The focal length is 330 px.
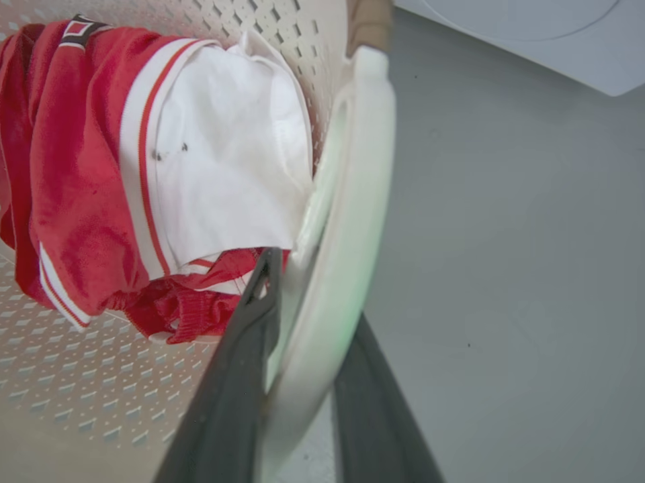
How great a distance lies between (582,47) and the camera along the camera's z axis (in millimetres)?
224

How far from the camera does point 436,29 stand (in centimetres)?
30.6

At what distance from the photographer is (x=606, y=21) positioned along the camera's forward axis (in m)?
0.198

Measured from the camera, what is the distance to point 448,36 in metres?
0.306

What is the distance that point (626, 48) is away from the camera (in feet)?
0.682

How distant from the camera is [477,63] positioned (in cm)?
30.7
